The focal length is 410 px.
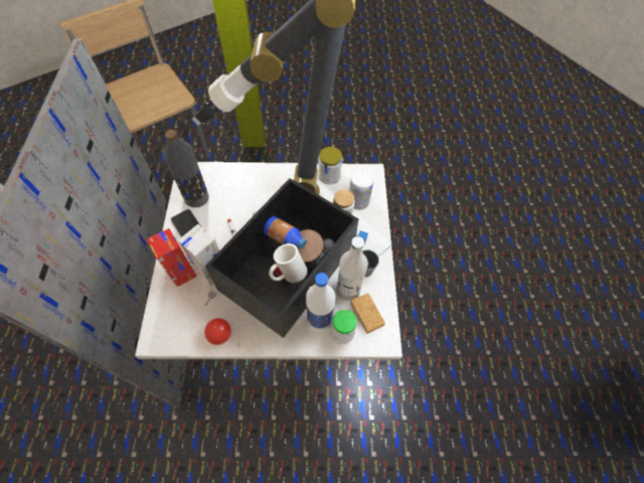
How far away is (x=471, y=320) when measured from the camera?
2208 millimetres

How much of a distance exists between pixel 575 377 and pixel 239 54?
2379mm

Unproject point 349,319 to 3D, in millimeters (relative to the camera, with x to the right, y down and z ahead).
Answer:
(76, 213, 1131)

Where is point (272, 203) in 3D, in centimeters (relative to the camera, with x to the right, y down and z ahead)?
(-15.2, -11.5, 126.1)

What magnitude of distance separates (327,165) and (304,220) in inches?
8.01

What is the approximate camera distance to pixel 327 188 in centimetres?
148.5

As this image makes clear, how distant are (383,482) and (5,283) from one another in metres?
1.67

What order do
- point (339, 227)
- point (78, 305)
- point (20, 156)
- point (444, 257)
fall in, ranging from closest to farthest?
point (20, 156), point (78, 305), point (339, 227), point (444, 257)

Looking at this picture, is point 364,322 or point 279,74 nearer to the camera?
point 279,74

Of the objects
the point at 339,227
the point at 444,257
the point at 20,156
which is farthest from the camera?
the point at 444,257

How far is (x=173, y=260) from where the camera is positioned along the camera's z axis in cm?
116.3

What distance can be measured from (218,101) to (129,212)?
1.888 ft

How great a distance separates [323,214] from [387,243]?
0.23 m

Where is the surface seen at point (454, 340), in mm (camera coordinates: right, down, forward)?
(689, 516, 2151)

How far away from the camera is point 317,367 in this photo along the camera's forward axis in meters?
2.07

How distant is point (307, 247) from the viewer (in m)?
1.27

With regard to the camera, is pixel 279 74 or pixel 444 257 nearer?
pixel 279 74

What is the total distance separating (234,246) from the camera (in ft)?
3.94

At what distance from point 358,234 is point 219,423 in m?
1.20

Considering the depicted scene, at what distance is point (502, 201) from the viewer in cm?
259.9

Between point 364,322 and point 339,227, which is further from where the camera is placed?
point 339,227

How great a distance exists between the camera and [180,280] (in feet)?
4.14

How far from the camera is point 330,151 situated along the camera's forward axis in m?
1.42
